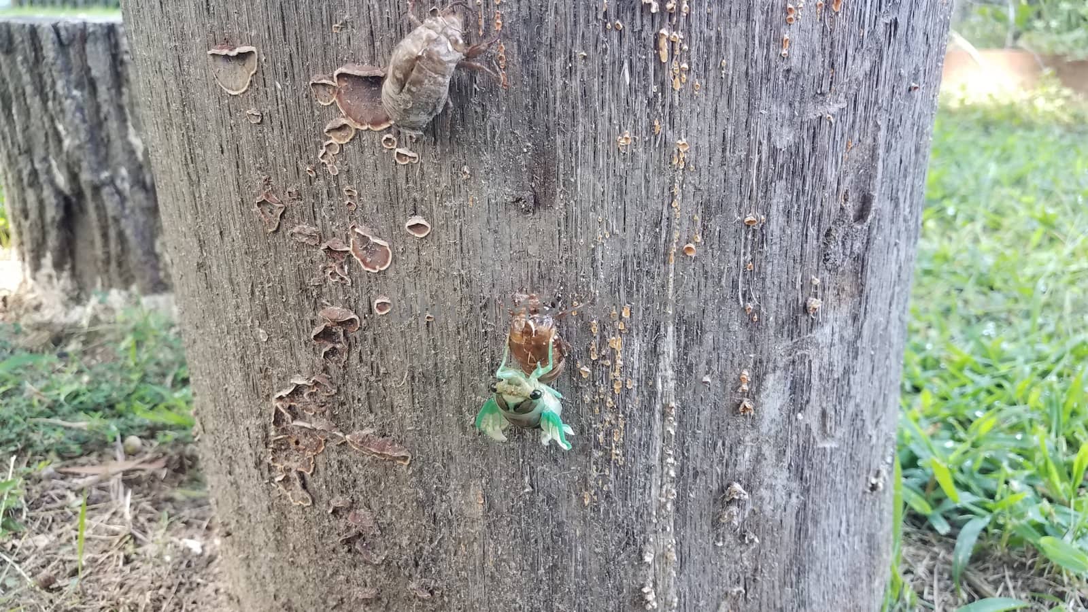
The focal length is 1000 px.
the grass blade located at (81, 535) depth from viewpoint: 401 millimeters
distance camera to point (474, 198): 291 millimeters
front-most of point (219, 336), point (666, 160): Point (666, 160)
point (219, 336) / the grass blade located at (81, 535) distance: 125 millimeters
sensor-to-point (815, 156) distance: 300 millimeters
